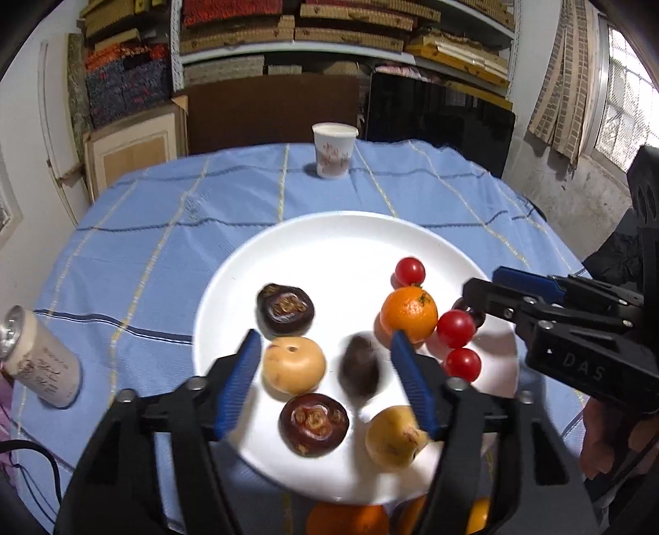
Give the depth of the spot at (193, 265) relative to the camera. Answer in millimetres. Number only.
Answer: 247
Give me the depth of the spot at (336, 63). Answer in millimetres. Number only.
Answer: 943
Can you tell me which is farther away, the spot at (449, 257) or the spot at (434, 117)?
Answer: spot at (434, 117)
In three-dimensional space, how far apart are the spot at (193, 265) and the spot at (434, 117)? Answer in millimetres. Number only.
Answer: 1310
